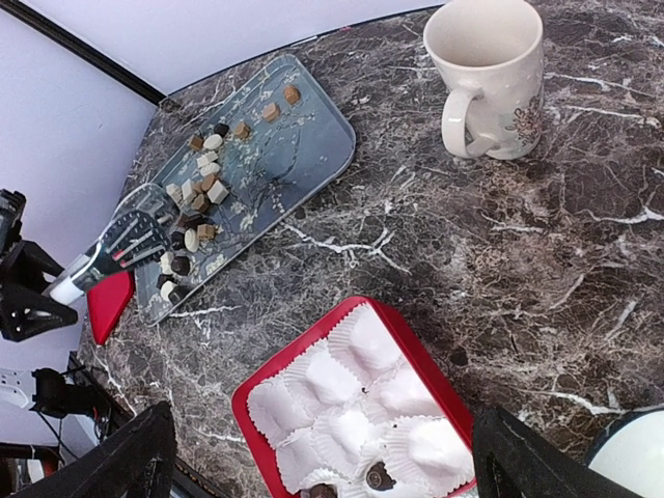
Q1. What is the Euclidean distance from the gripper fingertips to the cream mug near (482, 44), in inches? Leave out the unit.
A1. 12.3

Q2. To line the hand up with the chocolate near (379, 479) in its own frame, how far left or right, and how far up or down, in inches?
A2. 1.9 right / 8.2 down

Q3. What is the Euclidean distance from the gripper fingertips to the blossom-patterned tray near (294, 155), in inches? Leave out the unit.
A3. 16.1

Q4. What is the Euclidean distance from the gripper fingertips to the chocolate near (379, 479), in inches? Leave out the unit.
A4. 9.2

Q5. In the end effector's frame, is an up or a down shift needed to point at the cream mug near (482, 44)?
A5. up

